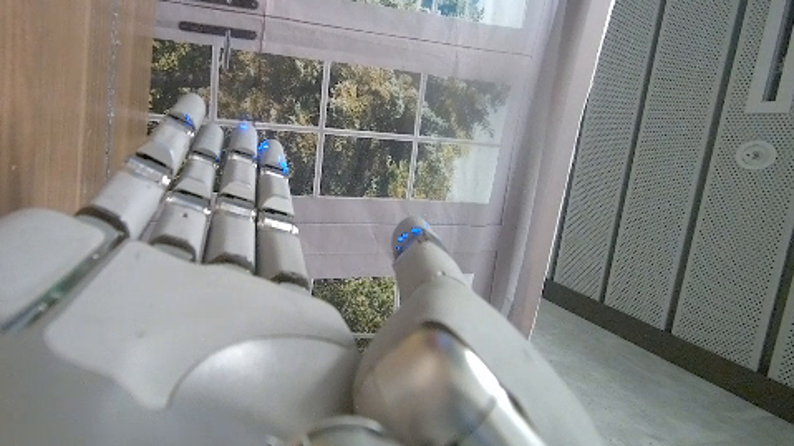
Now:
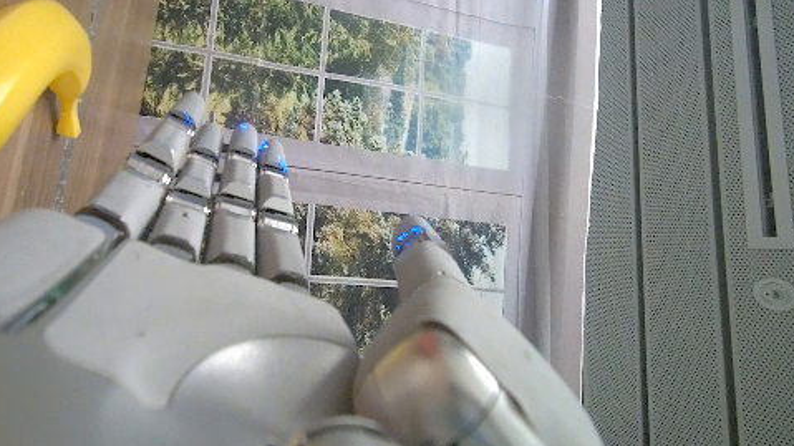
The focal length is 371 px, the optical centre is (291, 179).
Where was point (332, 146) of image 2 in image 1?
[348, 2]
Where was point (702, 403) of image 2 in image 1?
[661, 250]
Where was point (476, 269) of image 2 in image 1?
[478, 125]
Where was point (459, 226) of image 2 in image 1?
[467, 85]
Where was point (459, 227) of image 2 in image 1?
[466, 86]
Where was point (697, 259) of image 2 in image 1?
[691, 125]
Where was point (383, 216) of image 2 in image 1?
[395, 74]
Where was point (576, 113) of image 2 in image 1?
out of view
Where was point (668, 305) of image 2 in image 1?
[653, 169]
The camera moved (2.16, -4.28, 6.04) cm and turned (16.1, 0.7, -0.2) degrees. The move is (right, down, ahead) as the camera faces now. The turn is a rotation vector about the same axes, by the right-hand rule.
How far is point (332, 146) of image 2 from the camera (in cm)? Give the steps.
Same point in image 1: (348, 2)
Lens distortion: small, but non-square pixels can throw off triangulation
Depth ~ 65.6 cm
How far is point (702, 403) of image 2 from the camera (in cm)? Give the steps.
Same point in image 1: (661, 250)
Lens distortion: small, but non-square pixels can throw off triangulation
Depth ~ 104.0 cm
